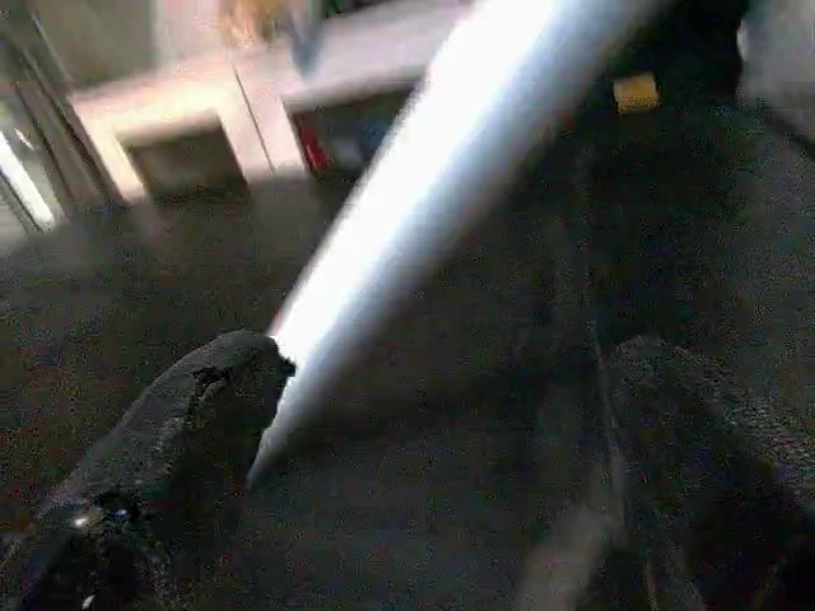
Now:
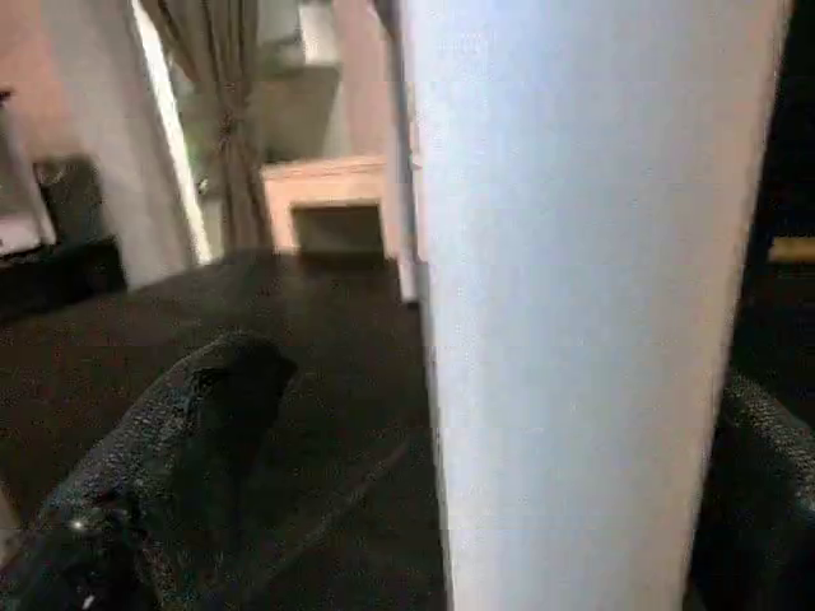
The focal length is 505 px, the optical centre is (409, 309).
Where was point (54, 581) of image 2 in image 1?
on the gripper
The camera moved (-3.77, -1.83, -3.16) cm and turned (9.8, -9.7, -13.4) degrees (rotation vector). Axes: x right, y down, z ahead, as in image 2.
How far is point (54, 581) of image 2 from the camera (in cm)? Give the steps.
In image 1: it moves with the camera, so can't triangulate
Depth by eye: about 5.3 cm
